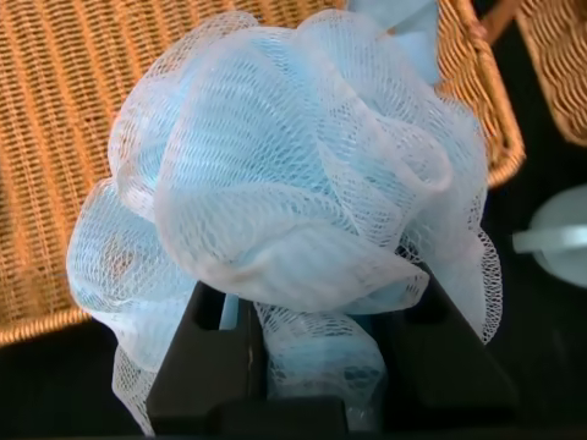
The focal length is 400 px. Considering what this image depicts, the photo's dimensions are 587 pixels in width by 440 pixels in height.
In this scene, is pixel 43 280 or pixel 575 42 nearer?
pixel 43 280

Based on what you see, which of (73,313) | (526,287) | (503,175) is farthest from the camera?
(526,287)

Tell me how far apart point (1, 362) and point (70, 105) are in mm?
196

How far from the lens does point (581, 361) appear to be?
1.034 feet

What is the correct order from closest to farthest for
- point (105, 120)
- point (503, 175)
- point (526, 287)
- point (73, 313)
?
1. point (73, 313)
2. point (503, 175)
3. point (105, 120)
4. point (526, 287)

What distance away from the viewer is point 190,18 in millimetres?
311

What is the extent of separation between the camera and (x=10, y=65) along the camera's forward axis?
11.49 inches

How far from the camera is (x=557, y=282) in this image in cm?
32.2

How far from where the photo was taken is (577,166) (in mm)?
338

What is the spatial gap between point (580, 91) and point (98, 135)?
1.215 feet

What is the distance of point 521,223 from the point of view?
0.326m

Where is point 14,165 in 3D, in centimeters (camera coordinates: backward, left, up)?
(-28.4, 21.1, 4.1)

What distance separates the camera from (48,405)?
26.9cm

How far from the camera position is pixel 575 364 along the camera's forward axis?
0.314m

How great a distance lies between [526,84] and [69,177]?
0.377 metres

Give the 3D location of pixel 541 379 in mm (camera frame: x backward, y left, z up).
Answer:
(-310, -188, -121)

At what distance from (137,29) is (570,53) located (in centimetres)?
33.5

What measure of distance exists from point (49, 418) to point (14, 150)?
7.82 inches

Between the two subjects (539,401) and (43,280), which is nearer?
(43,280)

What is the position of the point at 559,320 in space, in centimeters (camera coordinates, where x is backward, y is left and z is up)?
(-31.8, -20.7, -7.9)

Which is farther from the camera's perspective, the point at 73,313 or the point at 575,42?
the point at 575,42

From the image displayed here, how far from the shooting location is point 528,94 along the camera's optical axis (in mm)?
339

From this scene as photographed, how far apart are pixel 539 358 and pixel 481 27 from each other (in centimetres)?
24.7
